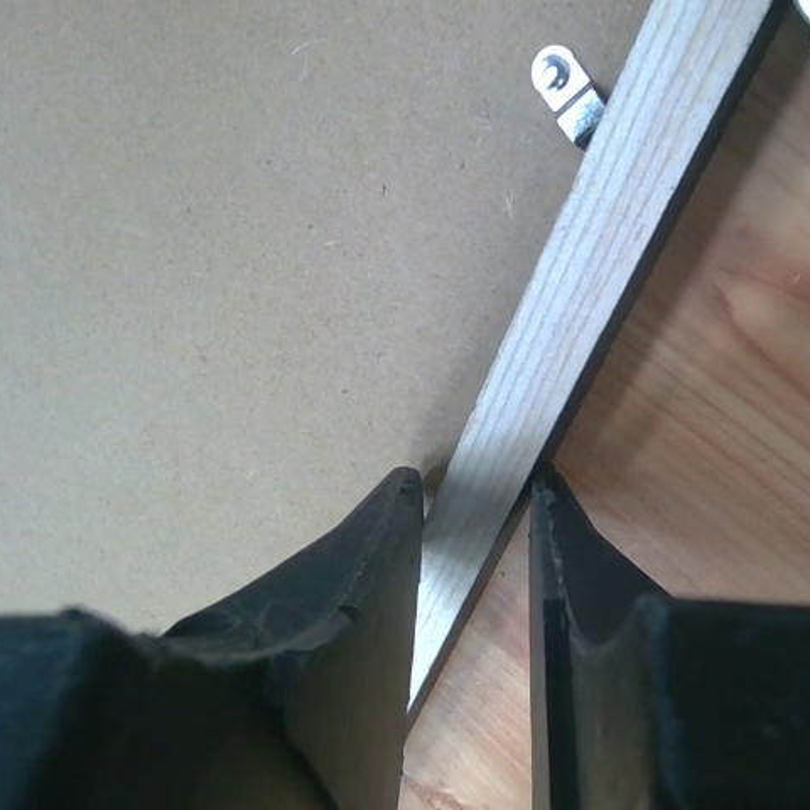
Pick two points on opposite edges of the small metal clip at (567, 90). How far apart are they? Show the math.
True span ≈ 1.6 cm
Endpoints: (541, 49), (593, 130)
Apparent span = sqrt((593 - 541)^2 + (130 - 49)^2) = 96 px
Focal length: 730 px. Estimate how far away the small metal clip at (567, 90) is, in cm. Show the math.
Depth = focal length * true span / apparent span = 730 * 1.6 / 96 = 12.2 cm
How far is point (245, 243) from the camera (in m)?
0.157
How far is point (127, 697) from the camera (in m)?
0.043
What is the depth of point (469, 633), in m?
0.176
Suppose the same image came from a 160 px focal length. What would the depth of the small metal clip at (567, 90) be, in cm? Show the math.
Depth = focal length * true span / apparent span = 160 * 1.6 / 96 = 2.7 cm
